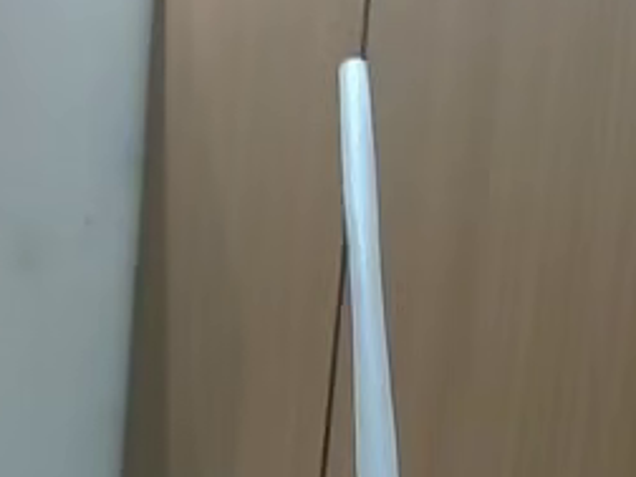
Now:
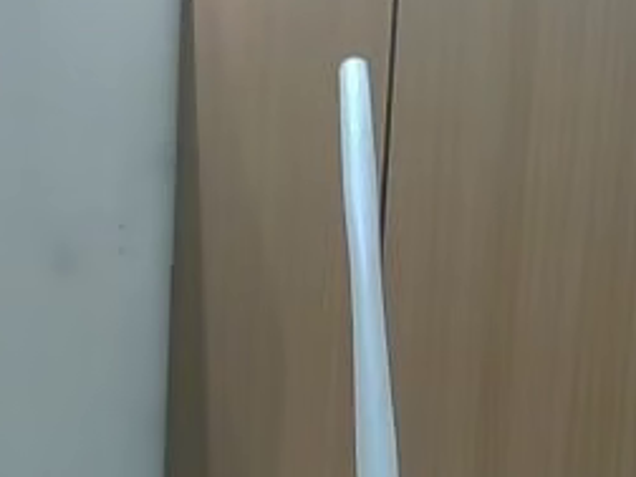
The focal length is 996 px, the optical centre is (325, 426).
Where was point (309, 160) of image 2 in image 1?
[275, 166]
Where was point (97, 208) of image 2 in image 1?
[63, 203]
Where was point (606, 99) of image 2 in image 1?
[564, 125]
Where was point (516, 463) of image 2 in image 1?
[466, 470]
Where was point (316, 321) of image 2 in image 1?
[277, 325]
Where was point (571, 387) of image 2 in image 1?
[521, 399]
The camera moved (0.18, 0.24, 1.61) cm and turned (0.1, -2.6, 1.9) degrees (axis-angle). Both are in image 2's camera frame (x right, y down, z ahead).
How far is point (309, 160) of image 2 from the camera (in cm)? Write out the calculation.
Same point in image 1: (275, 166)
Lens distortion: small
With the camera's turn undone = (275, 166) rotated by (-0.1, 2.6, -1.9) degrees = (312, 169)
Shift in y = 169 − 160 = 9 px, too small to triangulate
Depth ≈ 72.6 cm
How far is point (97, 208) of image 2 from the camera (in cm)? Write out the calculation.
Same point in image 1: (63, 203)
Lens distortion: small
With the camera's turn undone = (63, 203) rotated by (-0.1, 2.6, -1.9) degrees = (104, 215)
Shift in x = 104 − 97 = 7 px, too small to triangulate
Depth ≈ 91.3 cm
